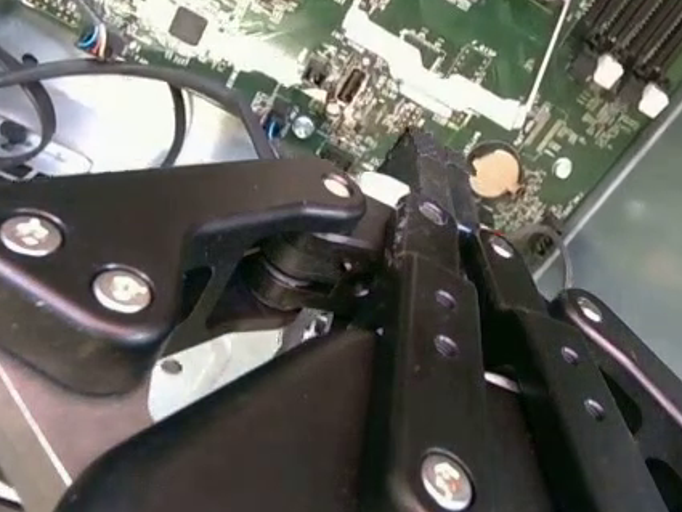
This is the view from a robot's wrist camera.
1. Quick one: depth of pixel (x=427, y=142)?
around 15.6 centimeters
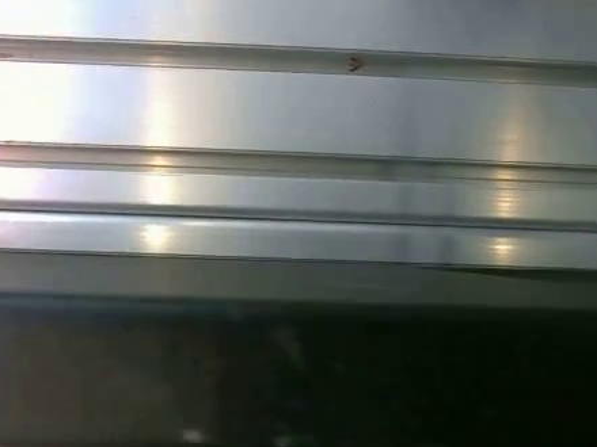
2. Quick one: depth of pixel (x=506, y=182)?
around 21.1 centimeters
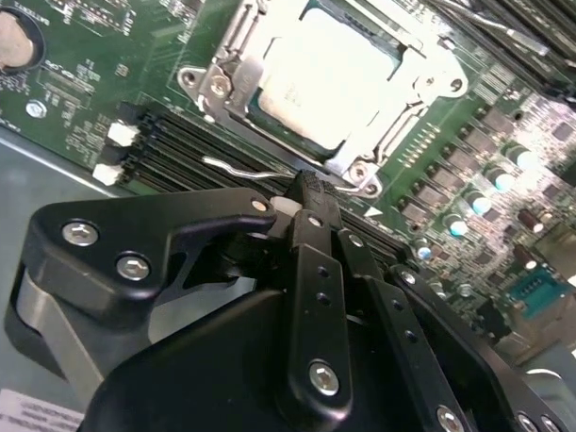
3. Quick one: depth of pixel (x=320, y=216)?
around 12.5 centimeters
